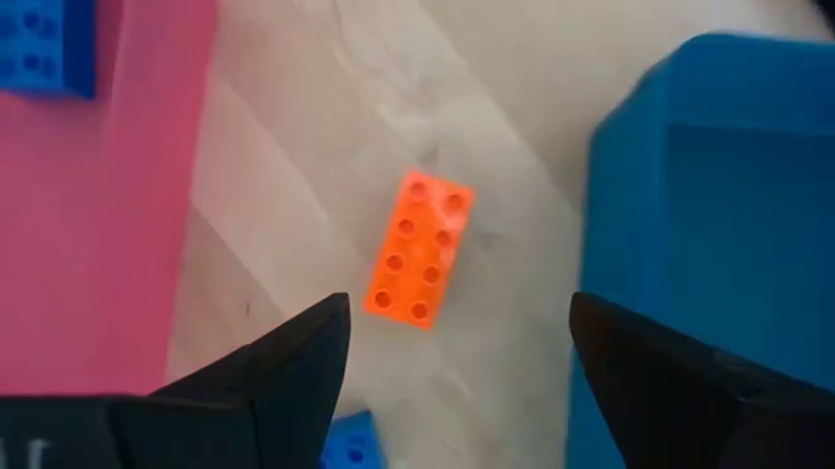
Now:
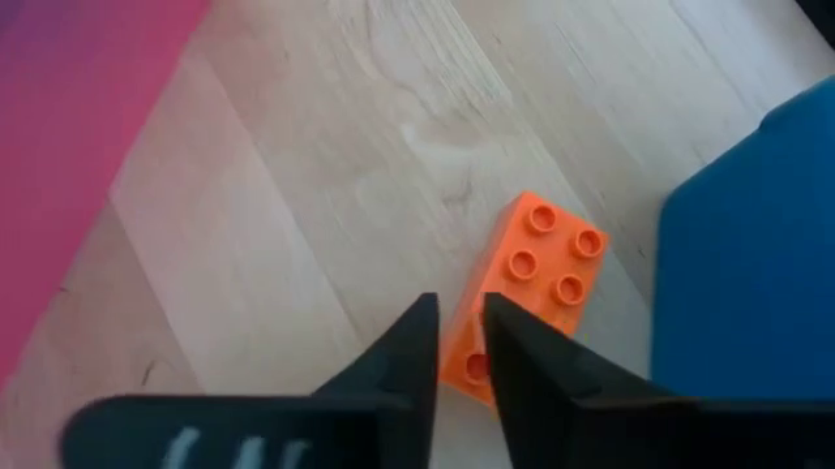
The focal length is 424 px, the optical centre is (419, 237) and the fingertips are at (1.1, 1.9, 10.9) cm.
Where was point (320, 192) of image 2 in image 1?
[329, 168]
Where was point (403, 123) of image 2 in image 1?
[380, 103]
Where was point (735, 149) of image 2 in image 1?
[628, 99]
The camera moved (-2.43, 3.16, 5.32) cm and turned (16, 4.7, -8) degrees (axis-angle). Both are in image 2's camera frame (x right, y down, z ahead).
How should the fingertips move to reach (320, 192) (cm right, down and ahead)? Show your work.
Match in image 1: (329, 168)
Lens distortion: small
Corrected for the turn = (329, 168) rotated by (-16, -4.7, 8) degrees = (295, 272)
Disparity in y = 272 - 192 = 80 px
Pixels from centre = 272 - 237 = 35 px
Depth = (focal length * move down - pixels from centre * move ahead) / disparity = (424 * 3.16 - 35 * 5.32) / 80 = (1339.84 - 186.2) / 80 = 1153.64 / 80 = 14.4 cm
Right of the camera = (x - centre x) * depth / focal length = (320 - 419) * 14.4 / 424 = -3.4 cm
Down from the camera = (y - centre y) * depth / focal length = (192 - 237) * 14.4 / 424 = -1.5 cm
From the fingertips = (right, down, depth) - fingertips = (-3.4, -1.5, 14.4) - (1.1, 1.9, 10.9) = (-4.5, -3.4, 3.5) cm
Would closing now pinch that exact spot? no
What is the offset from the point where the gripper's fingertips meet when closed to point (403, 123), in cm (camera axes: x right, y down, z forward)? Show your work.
Match in image 1: (380, 103)
Lens distortion: small
Corrected for the turn = (380, 103) rotated by (-16, -4.7, 8) degrees = (358, 218)
Disparity in y = 218 - 123 = 95 px
Pixels from centre = 218 - 237 = -19 px
Depth = (focal length * move down - pixels from centre * move ahead) / disparity = (424 * 3.16 - (-19) * 5.32) / 95 = (1339.84 - (-101.08)) / 95 = 1440.92 / 95 = 15.2 cm
Right of the camera = (x - centre x) * depth / focal length = (403 - 419) * 15.2 / 424 = -0.6 cm
Down from the camera = (y - centre y) * depth / focal length = (123 - 237) * 15.2 / 424 = -4.1 cm
From the fingertips = (right, down, depth) - fingertips = (-0.6, -4.1, 15.2) - (1.1, 1.9, 10.9) = (-1.7, -6.0, 4.3) cm
Would closing now pinch that exact spot? no
